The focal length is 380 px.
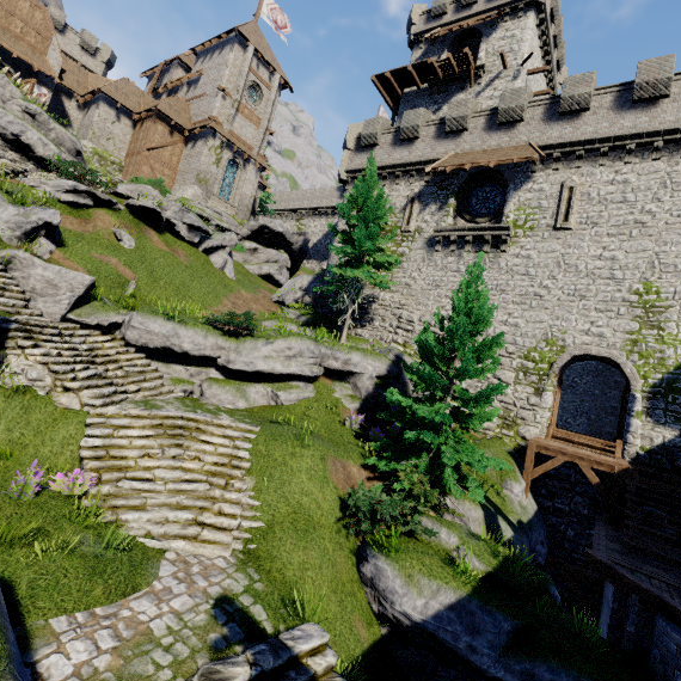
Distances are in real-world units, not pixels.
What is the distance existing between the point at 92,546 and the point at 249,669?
3.59m

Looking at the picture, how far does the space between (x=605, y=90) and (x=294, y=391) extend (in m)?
20.4

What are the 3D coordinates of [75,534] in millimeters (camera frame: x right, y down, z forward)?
(-4758, 3479, 7180)

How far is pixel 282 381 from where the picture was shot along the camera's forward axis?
1483 centimetres

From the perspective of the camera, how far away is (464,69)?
28378 millimetres

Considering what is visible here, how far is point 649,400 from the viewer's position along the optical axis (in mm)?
15139

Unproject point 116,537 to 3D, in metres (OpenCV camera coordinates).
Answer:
(-3.93, 3.44, 6.99)

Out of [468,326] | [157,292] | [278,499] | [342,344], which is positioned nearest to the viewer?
[278,499]

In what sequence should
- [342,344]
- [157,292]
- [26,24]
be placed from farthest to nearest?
[26,24] → [157,292] → [342,344]

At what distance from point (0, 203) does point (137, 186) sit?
25.6 ft

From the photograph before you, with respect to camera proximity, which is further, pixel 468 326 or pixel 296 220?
pixel 296 220

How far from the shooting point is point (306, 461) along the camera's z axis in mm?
10538

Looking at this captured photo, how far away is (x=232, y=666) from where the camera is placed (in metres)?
5.53

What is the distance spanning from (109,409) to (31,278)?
613 cm

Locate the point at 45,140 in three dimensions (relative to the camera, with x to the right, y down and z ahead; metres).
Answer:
(-16.40, -11.19, 21.34)

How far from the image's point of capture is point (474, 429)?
39.0ft

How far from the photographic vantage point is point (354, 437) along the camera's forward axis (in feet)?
44.2

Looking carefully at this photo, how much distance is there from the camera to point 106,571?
264 inches

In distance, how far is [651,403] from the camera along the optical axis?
49.5 ft

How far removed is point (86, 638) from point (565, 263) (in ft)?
66.3

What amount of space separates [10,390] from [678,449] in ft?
71.3

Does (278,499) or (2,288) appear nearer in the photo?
(278,499)

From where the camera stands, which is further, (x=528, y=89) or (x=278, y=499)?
(x=528, y=89)
